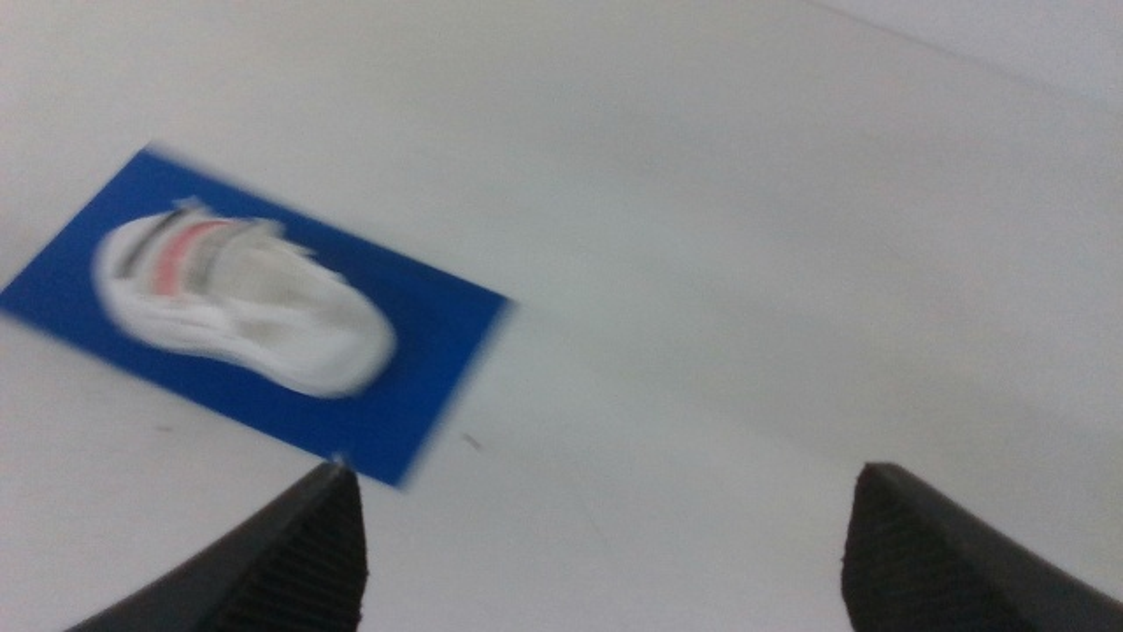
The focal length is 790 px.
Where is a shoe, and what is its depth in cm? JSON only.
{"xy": [237, 308], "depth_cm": 30.8}
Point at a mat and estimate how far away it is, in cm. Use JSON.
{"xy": [430, 359], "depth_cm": 35.0}
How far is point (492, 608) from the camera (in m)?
0.296
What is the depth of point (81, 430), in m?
0.318
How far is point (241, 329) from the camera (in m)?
0.309
